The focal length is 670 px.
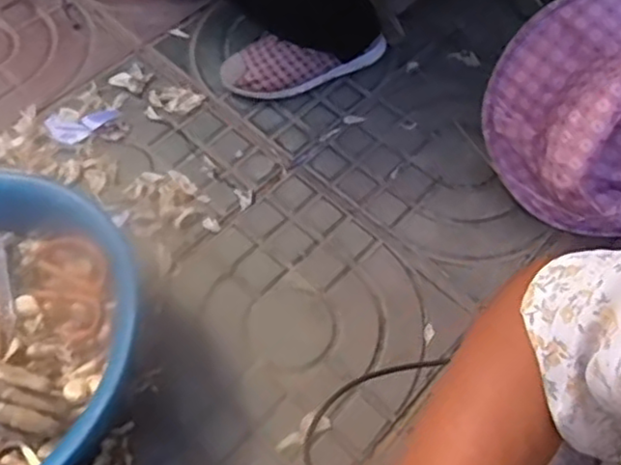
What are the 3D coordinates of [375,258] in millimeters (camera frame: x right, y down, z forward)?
(76, 29, 771)

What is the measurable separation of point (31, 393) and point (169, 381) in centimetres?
14.7

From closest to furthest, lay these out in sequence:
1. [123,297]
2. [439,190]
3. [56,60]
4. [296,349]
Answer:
1. [123,297]
2. [296,349]
3. [439,190]
4. [56,60]

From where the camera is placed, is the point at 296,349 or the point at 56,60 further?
the point at 56,60

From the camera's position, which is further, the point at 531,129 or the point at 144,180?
the point at 144,180

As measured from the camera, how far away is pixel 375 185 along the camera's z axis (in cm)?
82.0

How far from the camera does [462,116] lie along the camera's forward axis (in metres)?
0.842

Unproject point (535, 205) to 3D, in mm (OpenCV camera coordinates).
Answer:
(262, -32, 751)

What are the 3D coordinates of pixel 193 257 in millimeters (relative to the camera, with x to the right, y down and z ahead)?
(-129, 26, 785)

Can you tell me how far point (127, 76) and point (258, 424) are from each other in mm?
501

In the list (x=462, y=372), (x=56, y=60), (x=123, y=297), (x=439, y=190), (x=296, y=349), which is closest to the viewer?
(x=462, y=372)

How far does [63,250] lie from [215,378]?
20.4 centimetres

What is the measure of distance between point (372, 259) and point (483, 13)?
42.5cm

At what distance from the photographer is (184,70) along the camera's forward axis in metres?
0.932

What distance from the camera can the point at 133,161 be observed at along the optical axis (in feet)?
2.809

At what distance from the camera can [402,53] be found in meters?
0.911

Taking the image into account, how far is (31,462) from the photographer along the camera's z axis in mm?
620

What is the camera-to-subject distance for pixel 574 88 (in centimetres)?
61.8

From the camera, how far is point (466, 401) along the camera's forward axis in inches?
12.58

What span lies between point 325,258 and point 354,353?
0.118m

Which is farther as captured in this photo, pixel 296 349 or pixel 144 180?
pixel 144 180

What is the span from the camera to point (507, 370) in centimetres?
32.6

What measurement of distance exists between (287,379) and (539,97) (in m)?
0.397
